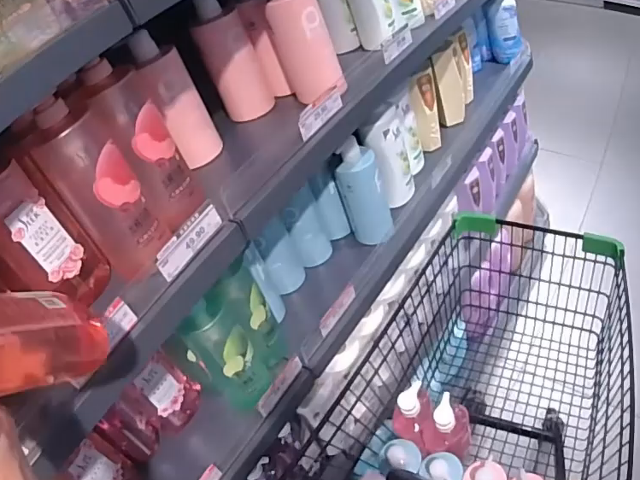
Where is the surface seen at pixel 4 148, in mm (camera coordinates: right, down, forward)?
(-326, -113, 481)

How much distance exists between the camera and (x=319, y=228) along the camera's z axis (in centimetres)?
98.1

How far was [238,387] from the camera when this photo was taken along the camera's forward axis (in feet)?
2.469

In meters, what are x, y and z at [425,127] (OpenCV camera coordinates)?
(0.229, -0.250, 1.115)

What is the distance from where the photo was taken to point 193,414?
2.732 ft

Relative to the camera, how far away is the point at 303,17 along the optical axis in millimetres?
699

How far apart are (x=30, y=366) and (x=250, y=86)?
569 mm

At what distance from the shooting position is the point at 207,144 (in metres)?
0.735

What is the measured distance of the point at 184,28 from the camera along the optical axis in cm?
71.0

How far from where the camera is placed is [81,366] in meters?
0.389

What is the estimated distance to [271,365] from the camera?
0.871m

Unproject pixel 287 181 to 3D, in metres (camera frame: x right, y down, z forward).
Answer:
(-0.041, -0.077, 0.689)

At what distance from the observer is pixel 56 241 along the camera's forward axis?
52.9 centimetres
